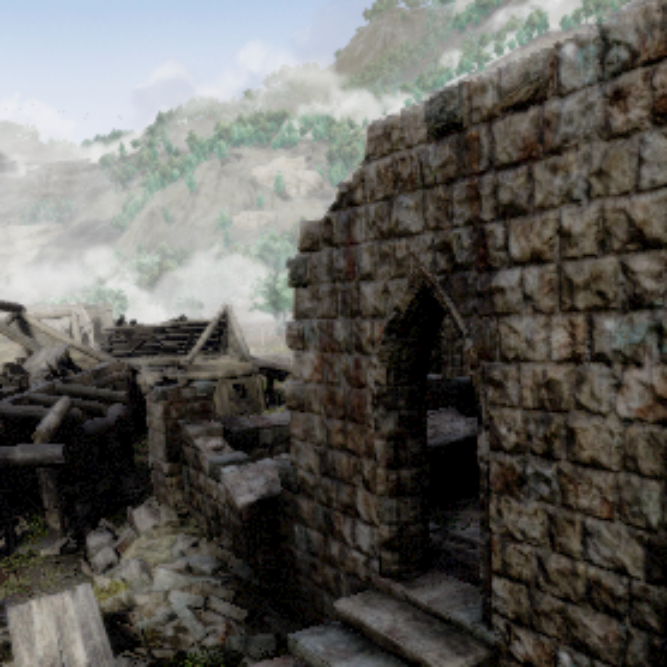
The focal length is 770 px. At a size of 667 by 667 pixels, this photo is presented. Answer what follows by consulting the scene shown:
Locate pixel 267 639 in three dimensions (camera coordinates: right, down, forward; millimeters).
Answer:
(-1067, 4961, 11754)

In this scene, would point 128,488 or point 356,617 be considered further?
point 128,488

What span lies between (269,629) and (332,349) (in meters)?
4.92

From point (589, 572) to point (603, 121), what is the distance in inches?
160

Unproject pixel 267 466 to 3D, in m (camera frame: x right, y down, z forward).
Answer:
(-1.22, 2.48, 13.79)

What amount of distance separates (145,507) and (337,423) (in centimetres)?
840

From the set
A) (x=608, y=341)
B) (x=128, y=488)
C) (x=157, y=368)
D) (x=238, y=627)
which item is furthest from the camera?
(x=157, y=368)

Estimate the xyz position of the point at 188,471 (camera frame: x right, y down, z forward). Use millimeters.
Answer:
(-3330, 3187, 17050)

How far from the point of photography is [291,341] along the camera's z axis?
12038 mm

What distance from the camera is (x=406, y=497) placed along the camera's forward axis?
10161 mm

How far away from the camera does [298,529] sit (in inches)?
488

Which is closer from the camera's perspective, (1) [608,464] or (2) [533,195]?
(1) [608,464]

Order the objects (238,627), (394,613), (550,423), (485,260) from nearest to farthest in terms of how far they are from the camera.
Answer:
(550,423) < (485,260) < (394,613) < (238,627)

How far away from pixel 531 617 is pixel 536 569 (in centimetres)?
56

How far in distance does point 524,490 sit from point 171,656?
7.08 m

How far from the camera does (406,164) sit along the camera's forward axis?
9.40 meters

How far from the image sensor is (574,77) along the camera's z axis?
24.0ft

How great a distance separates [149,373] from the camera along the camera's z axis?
133 feet

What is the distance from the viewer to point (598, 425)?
23.5 ft

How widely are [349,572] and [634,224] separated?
655 cm

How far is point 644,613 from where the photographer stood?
680 cm

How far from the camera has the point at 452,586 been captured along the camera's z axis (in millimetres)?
9832
